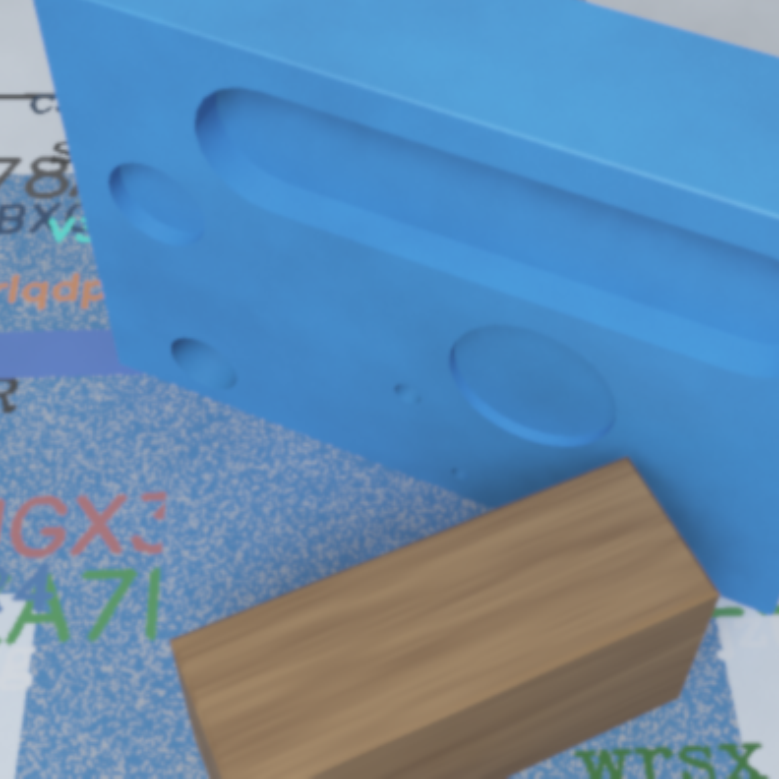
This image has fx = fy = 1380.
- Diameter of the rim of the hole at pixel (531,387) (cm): 4.5 cm
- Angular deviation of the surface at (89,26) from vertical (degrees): 0°
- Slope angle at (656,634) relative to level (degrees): 90°
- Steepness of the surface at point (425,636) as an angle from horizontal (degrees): 0°
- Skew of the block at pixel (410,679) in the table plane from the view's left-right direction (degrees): 24°
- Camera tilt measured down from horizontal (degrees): 54°
